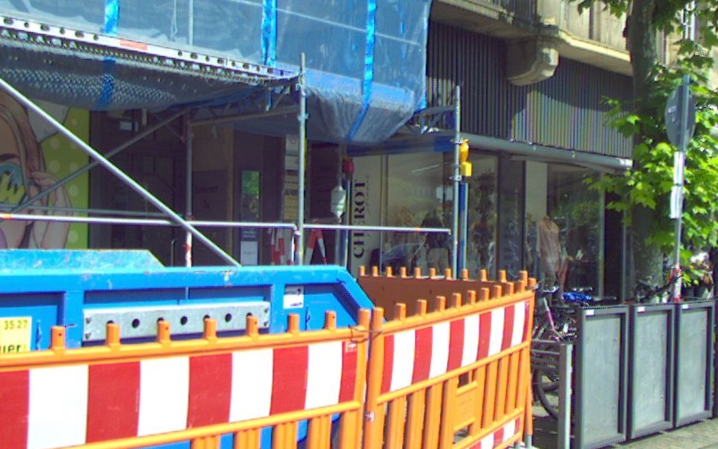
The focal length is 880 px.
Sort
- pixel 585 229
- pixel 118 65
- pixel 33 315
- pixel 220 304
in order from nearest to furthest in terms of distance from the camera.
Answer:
pixel 33 315, pixel 220 304, pixel 118 65, pixel 585 229

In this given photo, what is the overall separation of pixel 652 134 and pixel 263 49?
5.06m

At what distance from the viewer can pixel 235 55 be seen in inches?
281

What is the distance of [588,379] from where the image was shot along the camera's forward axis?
19.9ft

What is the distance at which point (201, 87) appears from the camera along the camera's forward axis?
691 centimetres

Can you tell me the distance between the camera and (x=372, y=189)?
12657 mm

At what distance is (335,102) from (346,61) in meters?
0.39

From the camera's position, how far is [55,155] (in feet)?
27.0

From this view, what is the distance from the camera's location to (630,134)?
10.1m

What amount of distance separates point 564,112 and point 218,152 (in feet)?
22.7

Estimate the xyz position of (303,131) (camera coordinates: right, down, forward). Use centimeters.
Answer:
(-47, -74, 732)

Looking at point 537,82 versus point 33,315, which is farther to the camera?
point 537,82

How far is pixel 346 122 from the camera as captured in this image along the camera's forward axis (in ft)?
27.2

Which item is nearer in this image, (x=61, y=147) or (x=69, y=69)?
(x=69, y=69)

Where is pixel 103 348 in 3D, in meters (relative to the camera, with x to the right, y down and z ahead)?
(-1.05, 0.49, 3.51)

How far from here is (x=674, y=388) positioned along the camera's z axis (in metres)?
7.06

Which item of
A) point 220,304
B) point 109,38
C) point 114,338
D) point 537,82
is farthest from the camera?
point 537,82

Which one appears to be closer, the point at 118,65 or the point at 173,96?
the point at 118,65

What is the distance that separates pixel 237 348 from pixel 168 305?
1.51 ft

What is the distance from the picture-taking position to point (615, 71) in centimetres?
1593

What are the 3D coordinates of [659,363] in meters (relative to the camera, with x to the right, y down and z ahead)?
(2.19, 1.00, 6.89)

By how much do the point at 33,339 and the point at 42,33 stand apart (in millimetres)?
2737

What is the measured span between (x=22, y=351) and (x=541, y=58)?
11.0 metres
